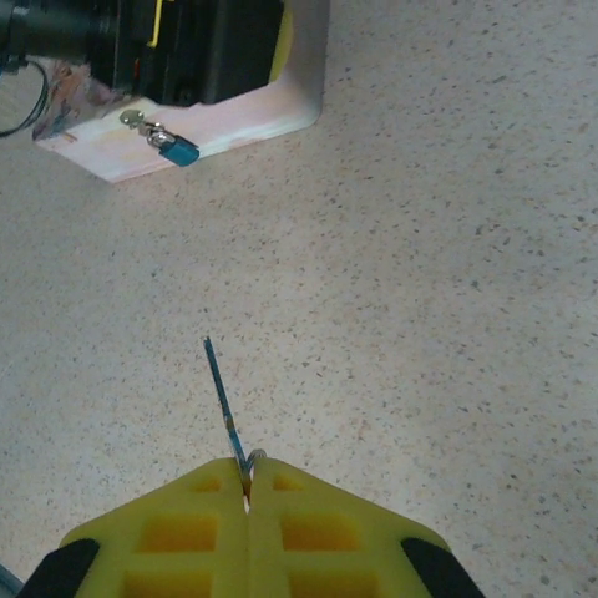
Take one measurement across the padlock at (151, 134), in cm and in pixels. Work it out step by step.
True size ≈ 7.5 cm
Opposite edges: (119, 115), (196, 161)
Size in the image = sqrt((196 - 119)^2 + (161 - 115)^2) = 90 px
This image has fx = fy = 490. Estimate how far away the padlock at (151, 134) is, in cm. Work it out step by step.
Distance = focal length * true size / size in the image = 490 * 7.5 / 90 = 40.8 cm
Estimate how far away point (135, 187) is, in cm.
46.9
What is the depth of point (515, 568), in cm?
22.4
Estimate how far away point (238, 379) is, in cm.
34.1
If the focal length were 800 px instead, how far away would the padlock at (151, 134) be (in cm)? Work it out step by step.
Distance = focal length * true size / size in the image = 800 * 7.5 / 90 = 66.7 cm
